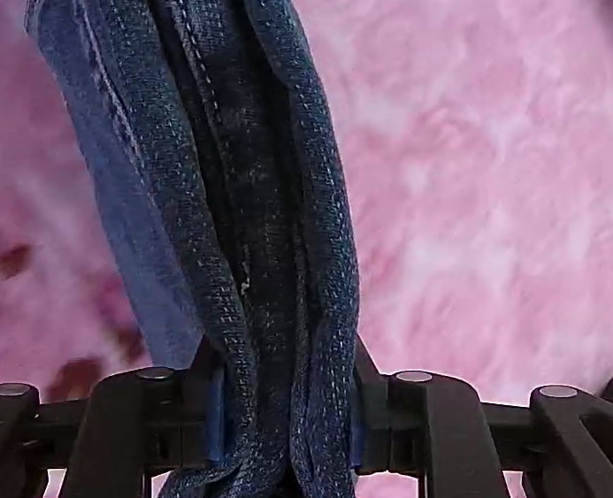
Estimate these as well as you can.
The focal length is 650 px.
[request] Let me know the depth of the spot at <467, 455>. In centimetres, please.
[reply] Maybe 7.7 centimetres.
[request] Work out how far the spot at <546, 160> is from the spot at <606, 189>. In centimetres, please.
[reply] Approximately 12.7 centimetres.
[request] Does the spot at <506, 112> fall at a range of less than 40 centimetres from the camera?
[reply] No.
